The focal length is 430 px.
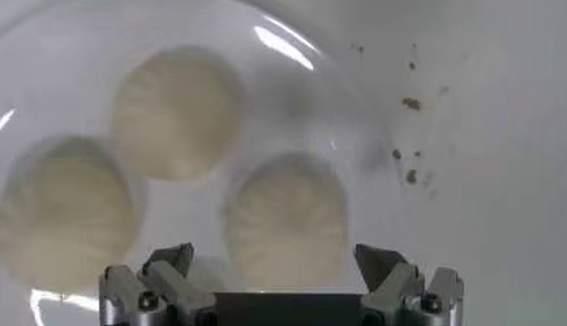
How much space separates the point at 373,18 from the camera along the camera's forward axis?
298mm

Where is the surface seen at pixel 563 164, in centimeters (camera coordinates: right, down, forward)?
(20.7, 0.1, 32.9)

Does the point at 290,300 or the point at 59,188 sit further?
the point at 59,188

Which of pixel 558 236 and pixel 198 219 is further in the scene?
pixel 558 236

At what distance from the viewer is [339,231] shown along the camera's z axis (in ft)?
0.935

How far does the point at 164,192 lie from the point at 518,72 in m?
0.267

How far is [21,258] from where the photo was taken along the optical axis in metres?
0.244

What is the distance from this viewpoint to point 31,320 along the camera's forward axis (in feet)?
0.803

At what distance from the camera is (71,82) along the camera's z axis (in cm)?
25.1

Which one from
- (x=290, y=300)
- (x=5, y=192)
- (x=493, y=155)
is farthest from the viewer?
(x=493, y=155)

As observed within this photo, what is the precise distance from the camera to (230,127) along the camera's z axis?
26.9 centimetres

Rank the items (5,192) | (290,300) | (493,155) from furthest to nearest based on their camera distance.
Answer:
(493,155)
(5,192)
(290,300)

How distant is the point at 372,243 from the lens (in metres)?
0.292

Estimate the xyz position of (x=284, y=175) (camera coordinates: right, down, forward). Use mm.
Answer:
(0, 8, 278)

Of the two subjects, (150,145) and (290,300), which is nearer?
(290,300)

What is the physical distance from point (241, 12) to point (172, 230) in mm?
144

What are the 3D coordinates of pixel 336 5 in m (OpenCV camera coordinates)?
(0.036, -0.107, 0.292)

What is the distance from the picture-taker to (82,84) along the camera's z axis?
25.2cm

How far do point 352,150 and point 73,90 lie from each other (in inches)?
7.16

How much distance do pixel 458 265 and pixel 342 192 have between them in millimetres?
100

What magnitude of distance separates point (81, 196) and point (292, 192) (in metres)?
0.131

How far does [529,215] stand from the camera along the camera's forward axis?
32.2 centimetres

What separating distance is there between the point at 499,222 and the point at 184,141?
0.754ft
